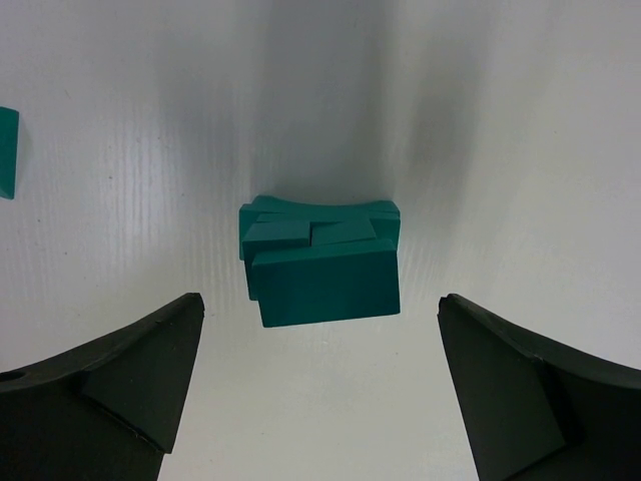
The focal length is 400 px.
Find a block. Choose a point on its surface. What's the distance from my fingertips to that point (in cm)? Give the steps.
Where the fingertips would meet: at (320, 302), depth ≈ 14.9 cm
Block: at (335, 281), depth ≈ 13.7 cm
Forward = object depth - fingertip depth = 13.7 - 14.9 = -1.2 cm
Right of the fingertips ≈ 0.5 cm
Down from the fingertips ≈ -0.9 cm
Total distance = √(forward² + right² + down²) = √((-1.2)² + 0.5² + (-0.9)²) = 1.6 cm
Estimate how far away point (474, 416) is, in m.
0.117
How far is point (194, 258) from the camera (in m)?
0.227
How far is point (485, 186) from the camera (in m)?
0.214
